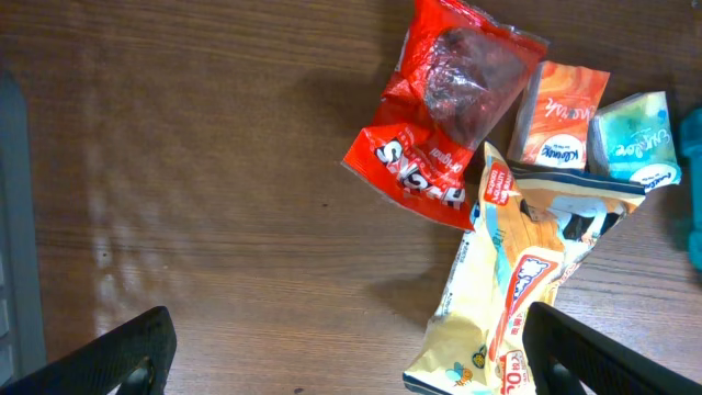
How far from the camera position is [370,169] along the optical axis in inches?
9.45

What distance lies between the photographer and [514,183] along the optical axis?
0.801 ft

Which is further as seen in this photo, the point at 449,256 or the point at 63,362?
the point at 449,256

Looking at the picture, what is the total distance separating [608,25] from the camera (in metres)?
0.276

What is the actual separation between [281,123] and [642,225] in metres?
0.322

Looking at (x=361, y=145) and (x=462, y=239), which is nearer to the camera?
(x=361, y=145)

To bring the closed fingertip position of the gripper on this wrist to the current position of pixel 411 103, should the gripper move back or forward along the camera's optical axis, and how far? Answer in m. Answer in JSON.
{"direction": "forward", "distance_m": 0.163}

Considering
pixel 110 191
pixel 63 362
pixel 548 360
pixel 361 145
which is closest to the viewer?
pixel 63 362

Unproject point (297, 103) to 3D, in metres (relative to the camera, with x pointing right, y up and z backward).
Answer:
(-0.043, 0.075, -0.280)

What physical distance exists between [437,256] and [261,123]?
7.22 inches

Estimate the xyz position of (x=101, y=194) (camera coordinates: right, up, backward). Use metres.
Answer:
(-0.206, 0.003, -0.289)

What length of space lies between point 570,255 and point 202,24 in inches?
12.69

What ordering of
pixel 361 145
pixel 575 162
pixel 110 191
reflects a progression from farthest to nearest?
pixel 110 191, pixel 575 162, pixel 361 145

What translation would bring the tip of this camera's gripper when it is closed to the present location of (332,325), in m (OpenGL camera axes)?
(-0.016, -0.079, -0.221)

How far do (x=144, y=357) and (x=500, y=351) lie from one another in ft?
0.913

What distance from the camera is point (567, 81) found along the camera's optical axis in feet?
0.823

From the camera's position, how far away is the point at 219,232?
298 millimetres

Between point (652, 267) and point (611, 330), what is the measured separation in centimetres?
6.8

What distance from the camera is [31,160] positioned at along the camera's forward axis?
0.925ft

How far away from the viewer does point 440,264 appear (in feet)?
1.014

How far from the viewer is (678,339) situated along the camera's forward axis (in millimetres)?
331

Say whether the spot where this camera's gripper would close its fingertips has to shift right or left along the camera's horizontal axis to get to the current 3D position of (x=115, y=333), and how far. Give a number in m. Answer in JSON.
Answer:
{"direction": "left", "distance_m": 0.050}

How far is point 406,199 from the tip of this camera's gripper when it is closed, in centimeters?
16.8

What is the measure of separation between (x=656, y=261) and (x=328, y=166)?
305 millimetres

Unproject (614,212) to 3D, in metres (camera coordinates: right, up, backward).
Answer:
(0.186, -0.010, -0.249)

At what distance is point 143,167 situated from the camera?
0.286 meters

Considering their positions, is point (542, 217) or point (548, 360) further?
point (542, 217)
